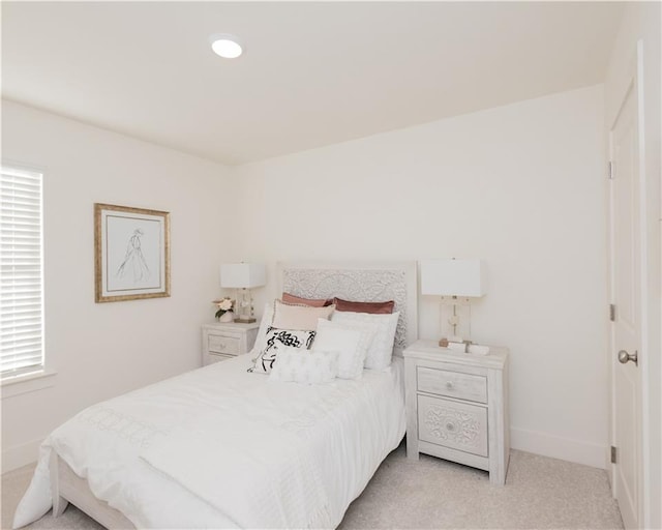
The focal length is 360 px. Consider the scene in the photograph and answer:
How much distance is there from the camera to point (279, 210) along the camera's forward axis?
393 centimetres

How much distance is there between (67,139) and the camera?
9.44ft

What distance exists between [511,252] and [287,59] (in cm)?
203

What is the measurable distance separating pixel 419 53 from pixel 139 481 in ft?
8.20

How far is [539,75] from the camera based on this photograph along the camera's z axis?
229 centimetres

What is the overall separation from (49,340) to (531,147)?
12.7 ft

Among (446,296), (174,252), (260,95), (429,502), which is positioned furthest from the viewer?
(174,252)

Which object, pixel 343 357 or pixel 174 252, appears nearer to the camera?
pixel 343 357

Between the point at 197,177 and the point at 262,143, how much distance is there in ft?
3.01

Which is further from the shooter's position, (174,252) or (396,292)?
(174,252)

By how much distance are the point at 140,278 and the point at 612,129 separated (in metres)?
3.73

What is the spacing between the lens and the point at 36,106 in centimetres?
264

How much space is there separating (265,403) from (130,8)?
205cm

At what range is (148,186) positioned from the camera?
3457 mm

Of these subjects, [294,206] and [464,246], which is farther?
[294,206]

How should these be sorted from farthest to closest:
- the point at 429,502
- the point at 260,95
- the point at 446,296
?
1. the point at 446,296
2. the point at 260,95
3. the point at 429,502

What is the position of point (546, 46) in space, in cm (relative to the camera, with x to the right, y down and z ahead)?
(117, -119, 198)

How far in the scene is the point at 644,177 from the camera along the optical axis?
56.5 inches

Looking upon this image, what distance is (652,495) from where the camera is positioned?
136 centimetres

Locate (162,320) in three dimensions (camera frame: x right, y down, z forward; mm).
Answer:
(-1644, 541, 3570)

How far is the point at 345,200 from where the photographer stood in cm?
348

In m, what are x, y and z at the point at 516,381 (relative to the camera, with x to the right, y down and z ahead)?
(1.38, 0.86, 2.71)

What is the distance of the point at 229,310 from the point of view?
398 cm
